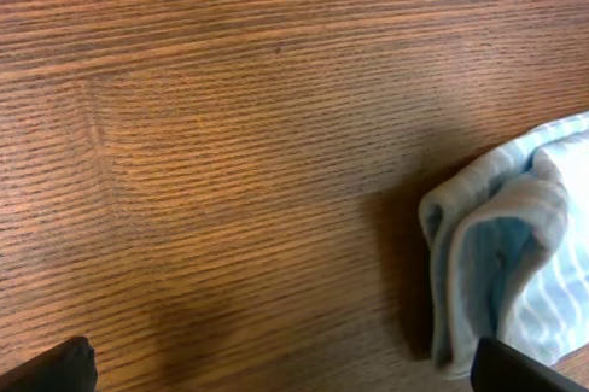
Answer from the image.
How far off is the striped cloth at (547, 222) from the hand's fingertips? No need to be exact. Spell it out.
ninety-one millimetres

